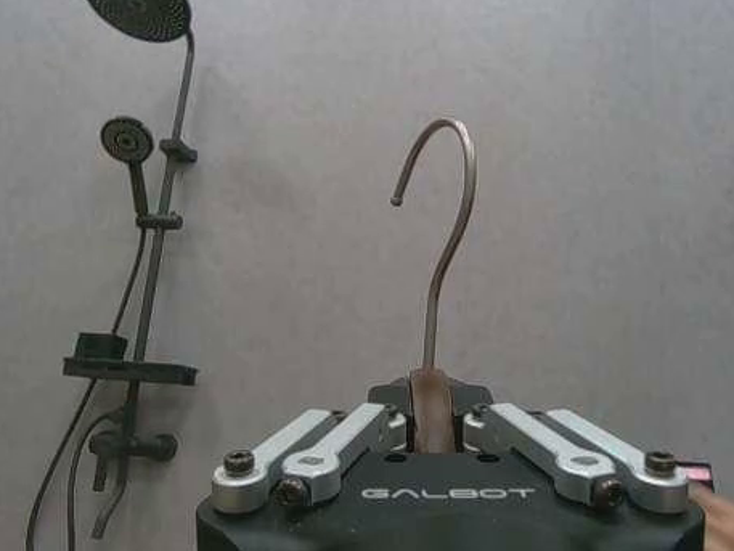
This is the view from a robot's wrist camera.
Tell me how far into the scene pixel column 550, row 113 sits, measured from the camera. Give it in m. Tell me briefly.
In this image, the depth of pixel column 550, row 113 is roughly 1.53 m.
Tell me how far into the scene pixel column 264, row 225 sits, measured from the camera. Give it in m. Tell me briefly.
In this image, the depth of pixel column 264, row 225 is roughly 1.57 m.
Tell me how far into the scene pixel column 489, row 296 sits, measured from the camera. Give it in m. Tell me briefly.
In this image, the depth of pixel column 489, row 296 is roughly 1.45 m.
Tell me how far into the scene pixel column 211, row 20 sits, measured from the camera. Give it in m. Tell me briefly.
In this image, the depth of pixel column 211, row 20 is roughly 1.73 m.
Tell me how far into the scene pixel column 514, row 386 sits, measured from the camera. Give it in m. Tell me briefly.
In this image, the depth of pixel column 514, row 386 is roughly 1.40 m.
Tell me how far into the scene pixel column 294, row 175 sits, measured from the camera. Give it in m. Tell me briefly.
In this image, the depth of pixel column 294, row 175 is roughly 1.59 m.
Pixel column 84, row 333 is less than 2 m from camera, true? Write 1 for yes and 0 for no.
1
What is the direct line distance between pixel column 294, row 175 and pixel column 514, row 386? Give it in m. Tell me briefly.
Pixel column 294, row 175 and pixel column 514, row 386 are 0.74 m apart.
